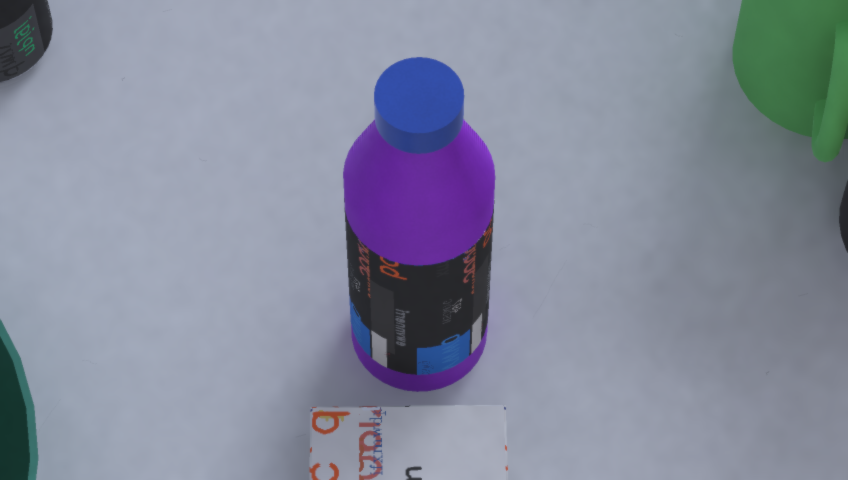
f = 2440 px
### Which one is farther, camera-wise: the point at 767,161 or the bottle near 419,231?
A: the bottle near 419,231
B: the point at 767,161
B

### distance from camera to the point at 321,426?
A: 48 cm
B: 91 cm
B

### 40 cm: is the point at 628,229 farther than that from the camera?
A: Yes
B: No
A

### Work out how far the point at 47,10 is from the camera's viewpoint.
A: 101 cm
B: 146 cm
A

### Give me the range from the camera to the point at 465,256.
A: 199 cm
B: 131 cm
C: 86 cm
C

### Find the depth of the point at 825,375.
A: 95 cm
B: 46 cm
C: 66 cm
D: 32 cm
A

